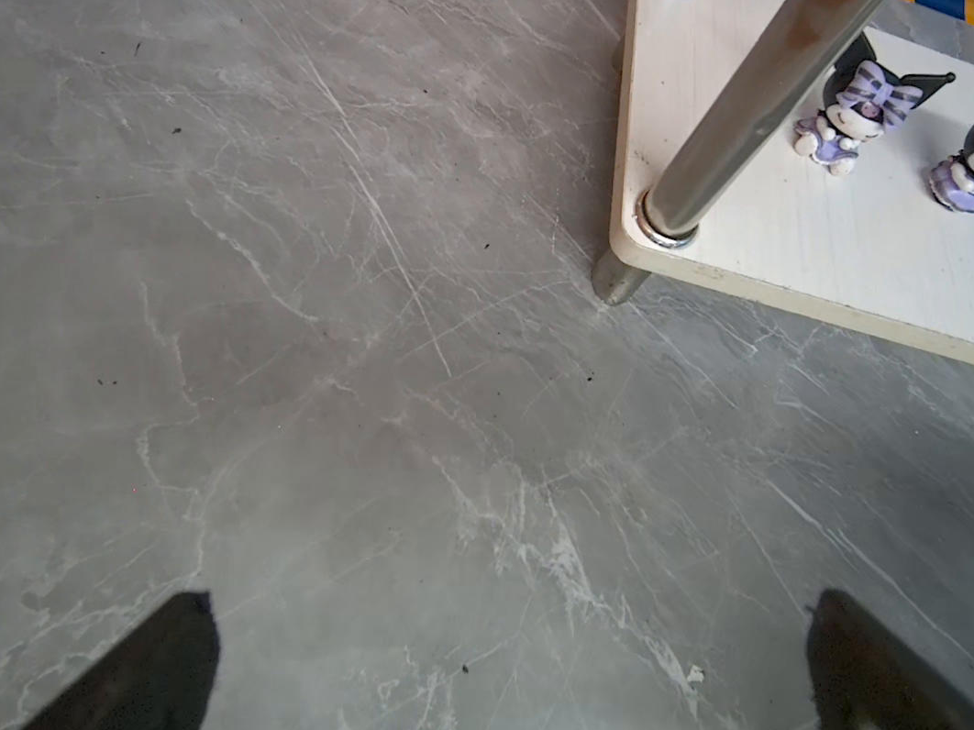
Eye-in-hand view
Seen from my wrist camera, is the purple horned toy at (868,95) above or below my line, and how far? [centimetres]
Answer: Up by 3.0 centimeters.
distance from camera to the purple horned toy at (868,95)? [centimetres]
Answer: About 27.7 centimeters.
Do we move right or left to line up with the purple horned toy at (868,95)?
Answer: Right.
